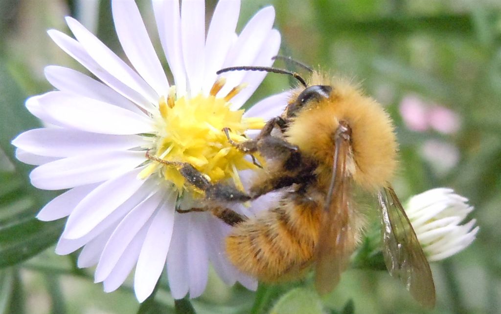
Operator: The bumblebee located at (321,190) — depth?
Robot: 58 millimeters
